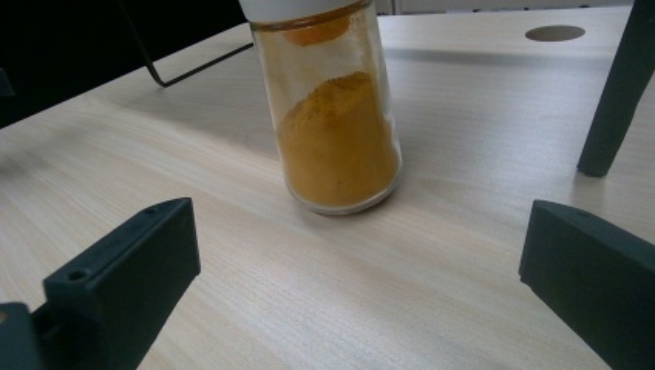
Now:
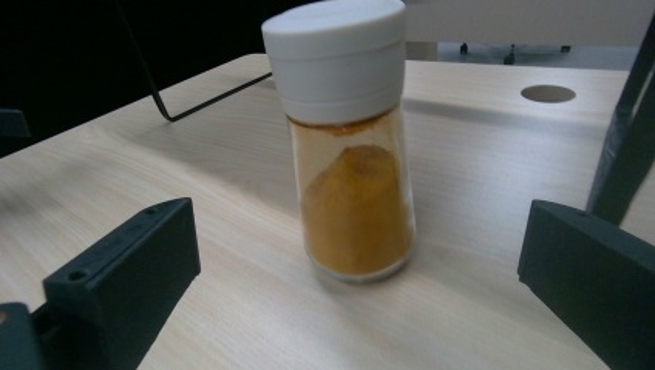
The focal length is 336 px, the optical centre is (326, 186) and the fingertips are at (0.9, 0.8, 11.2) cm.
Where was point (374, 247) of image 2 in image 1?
[353, 172]
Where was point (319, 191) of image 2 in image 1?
[294, 117]
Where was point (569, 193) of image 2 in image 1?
[572, 123]
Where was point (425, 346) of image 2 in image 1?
[408, 271]
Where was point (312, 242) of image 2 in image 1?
[291, 176]
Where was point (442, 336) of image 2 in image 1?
[427, 262]
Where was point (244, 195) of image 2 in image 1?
[231, 145]
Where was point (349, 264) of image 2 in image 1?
[328, 192]
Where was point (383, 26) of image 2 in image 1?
out of view
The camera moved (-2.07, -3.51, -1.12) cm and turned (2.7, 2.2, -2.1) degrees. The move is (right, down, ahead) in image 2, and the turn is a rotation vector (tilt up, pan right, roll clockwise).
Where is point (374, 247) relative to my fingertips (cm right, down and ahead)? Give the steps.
Same point in image 1: (353, 172)
Lens distortion: small
With the camera's turn undone = (353, 172) rotated by (-2.7, -2.2, 2.1) degrees = (340, 189)
Disparity in y = 189 − 247 = -58 px
Pixels from centre = 189 − 186 = 3 px
Depth = (focal length × move down − pixels from centre × move ahead) ÷ disparity = (336 × (-3.51) − 3 × (-1.12)) ÷ (-58) = (-1179.36 − (-3.36)) ÷ (-58) = -1176 ÷ (-58) = 20.3 cm
Right of the camera = (x − centre x) × depth ÷ focal length = (374 − 326) × 20.3 ÷ 336 = 2.9 cm
Down from the camera = (y − centre y) × depth ÷ focal length = (247 − 186) × 20.3 ÷ 336 = 3.7 cm
Offset = (right, down, depth) − fingertips = (2.9, 3.7, 20.3) − (0.9, 0.8, 11.2) = (2.0, 2.9, 9.1) cm
Is that point where the fingertips would close? no
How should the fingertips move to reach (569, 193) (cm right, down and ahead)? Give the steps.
Same point in image 1: (572, 123)
Lens distortion: small
With the camera's turn undone = (572, 123) rotated by (-2.7, -2.2, 2.1) degrees = (553, 149)
Disparity in y = 149 − 193 = -44 px
Pixels from centre = 149 − 186 = -37 px
Depth = (focal length × move down − pixels from centre × move ahead) ÷ disparity = (336 × (-3.51) − (-37) × (-1.12)) ÷ (-44) = (-1179.36 − 41.44) ÷ (-44) = -1220.8 ÷ (-44) = 27.7 cm
Right of the camera ≈ 20.3 cm
Down from the camera ≈ 0.6 cm
Offset = (right, down, depth) − fingertips = (20.3, 0.6, 27.7) − (0.9, 0.8, 11.2) = (19.4, -0.2, 16.5) cm
Is that point where the fingertips would close? no
